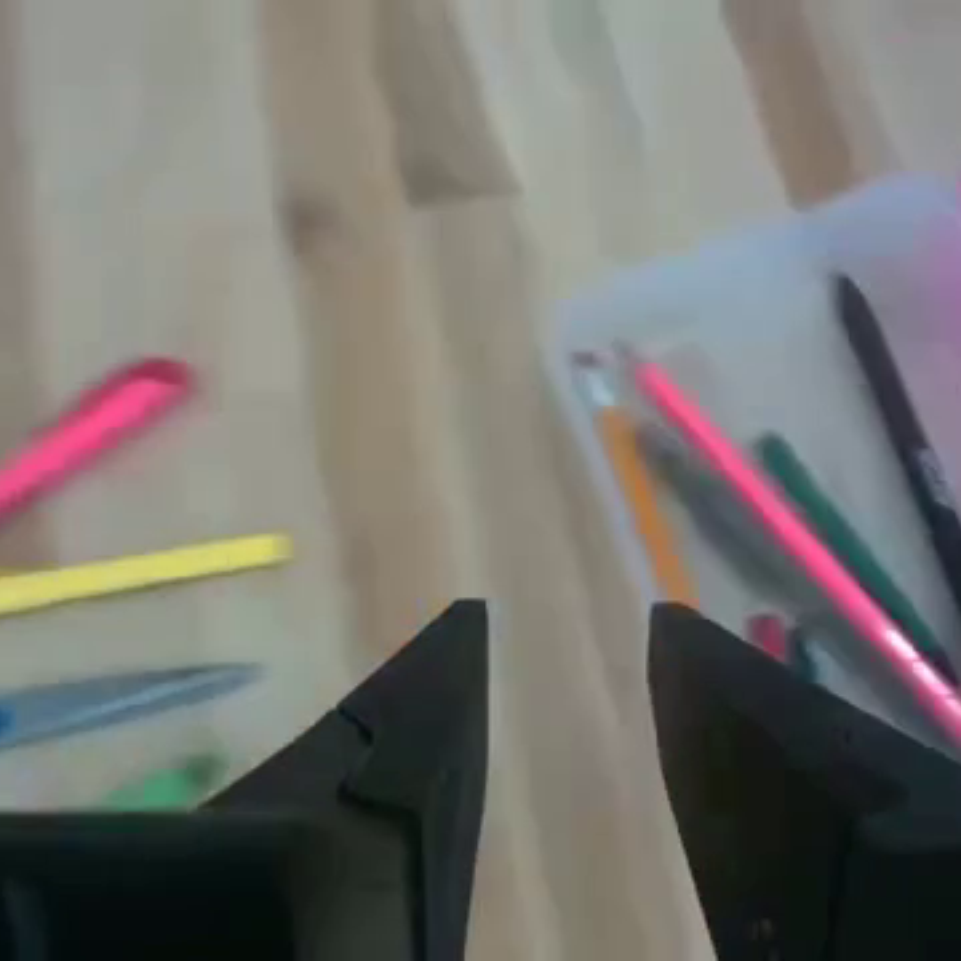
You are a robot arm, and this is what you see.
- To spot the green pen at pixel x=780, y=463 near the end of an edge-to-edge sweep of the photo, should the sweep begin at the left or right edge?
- Left
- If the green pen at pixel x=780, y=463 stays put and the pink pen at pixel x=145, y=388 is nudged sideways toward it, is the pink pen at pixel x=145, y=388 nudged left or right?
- Right
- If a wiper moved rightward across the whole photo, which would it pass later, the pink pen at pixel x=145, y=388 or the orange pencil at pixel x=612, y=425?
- The orange pencil
